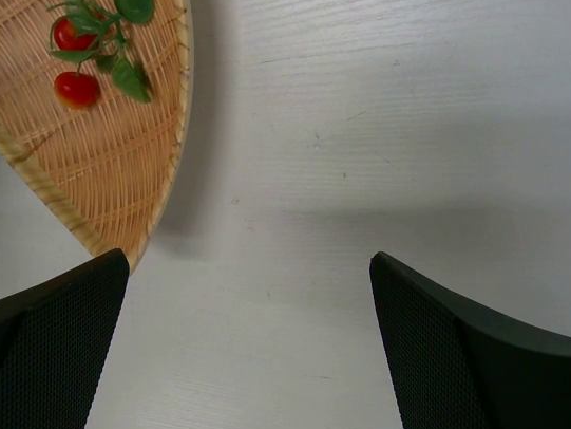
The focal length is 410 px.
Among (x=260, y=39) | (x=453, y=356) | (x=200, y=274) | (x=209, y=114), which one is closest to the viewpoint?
(x=453, y=356)

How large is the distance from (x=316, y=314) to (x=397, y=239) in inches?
3.27

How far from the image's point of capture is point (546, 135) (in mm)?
211

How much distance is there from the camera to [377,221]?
0.257 meters

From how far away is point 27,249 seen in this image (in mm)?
380

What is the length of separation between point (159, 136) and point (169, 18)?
2.80 inches

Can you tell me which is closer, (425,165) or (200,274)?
(425,165)

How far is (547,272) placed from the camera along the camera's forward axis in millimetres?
235

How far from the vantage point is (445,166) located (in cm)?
23.2

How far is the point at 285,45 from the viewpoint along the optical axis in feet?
0.777

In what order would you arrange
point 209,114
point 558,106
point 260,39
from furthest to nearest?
point 209,114
point 260,39
point 558,106

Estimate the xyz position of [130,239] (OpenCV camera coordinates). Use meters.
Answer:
(-0.099, 0.016, 0.260)

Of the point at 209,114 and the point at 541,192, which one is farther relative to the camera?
the point at 209,114

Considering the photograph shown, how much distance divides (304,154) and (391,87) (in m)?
0.063

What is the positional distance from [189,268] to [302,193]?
116mm

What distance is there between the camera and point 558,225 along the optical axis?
224mm

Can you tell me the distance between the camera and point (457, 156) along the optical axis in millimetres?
228

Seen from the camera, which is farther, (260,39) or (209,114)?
(209,114)

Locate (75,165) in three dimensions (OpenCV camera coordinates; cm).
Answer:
(-15.4, -3.6, 29.5)

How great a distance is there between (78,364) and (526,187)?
0.730ft

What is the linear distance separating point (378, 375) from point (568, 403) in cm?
26.1

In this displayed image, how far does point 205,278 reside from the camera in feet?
1.047

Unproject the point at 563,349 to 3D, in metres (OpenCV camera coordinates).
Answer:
(0.044, 0.021, 0.067)
